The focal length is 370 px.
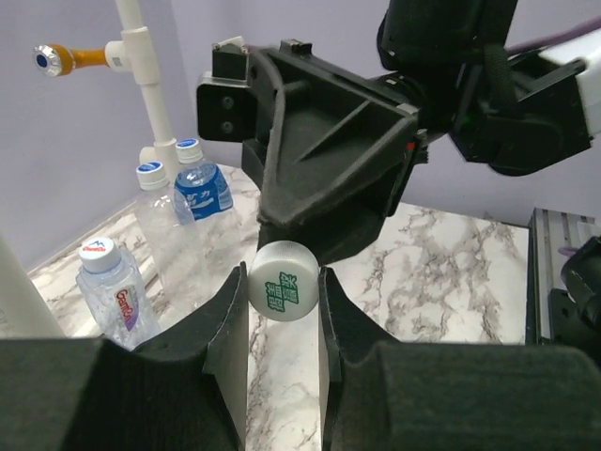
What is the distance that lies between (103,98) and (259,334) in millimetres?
512

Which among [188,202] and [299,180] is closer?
[299,180]

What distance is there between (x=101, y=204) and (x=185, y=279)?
31.9 centimetres

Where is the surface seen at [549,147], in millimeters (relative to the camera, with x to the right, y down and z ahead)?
(153, -51, 226)

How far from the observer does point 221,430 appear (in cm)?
8.1

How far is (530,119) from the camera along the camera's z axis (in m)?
0.220

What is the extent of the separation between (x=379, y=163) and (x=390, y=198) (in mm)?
39

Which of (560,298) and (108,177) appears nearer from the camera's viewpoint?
(560,298)

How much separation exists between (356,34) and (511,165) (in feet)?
1.616

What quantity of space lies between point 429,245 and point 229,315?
557 mm

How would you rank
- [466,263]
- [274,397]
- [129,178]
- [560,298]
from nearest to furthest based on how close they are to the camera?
[274,397]
[560,298]
[466,263]
[129,178]

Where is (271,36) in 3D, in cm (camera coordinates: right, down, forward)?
(-6.0, -36.7, 69.2)

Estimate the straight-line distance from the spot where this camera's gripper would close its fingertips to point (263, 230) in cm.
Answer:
2.9

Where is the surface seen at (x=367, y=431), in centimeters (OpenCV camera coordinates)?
(0.8, 2.5, 4.6)

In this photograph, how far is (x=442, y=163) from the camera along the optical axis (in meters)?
0.689

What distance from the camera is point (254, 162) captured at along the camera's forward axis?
0.221 meters

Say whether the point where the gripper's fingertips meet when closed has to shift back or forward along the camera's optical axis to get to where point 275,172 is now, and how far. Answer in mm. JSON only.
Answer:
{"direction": "back", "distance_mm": 18}

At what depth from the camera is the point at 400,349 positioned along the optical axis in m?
0.034

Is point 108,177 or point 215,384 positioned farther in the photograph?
point 108,177

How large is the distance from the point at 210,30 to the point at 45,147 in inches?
15.16

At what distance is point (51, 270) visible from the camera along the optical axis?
1.961 ft

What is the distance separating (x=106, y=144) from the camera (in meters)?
0.684

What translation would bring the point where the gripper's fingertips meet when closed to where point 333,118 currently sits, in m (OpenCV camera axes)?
(0.021, -0.071, 0.023)

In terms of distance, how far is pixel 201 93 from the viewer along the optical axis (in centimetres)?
23.7

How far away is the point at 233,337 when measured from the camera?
0.304 feet

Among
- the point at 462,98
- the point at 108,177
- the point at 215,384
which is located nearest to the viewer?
the point at 215,384

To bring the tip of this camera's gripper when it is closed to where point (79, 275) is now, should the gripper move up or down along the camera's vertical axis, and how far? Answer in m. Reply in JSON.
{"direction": "down", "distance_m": 0.024}
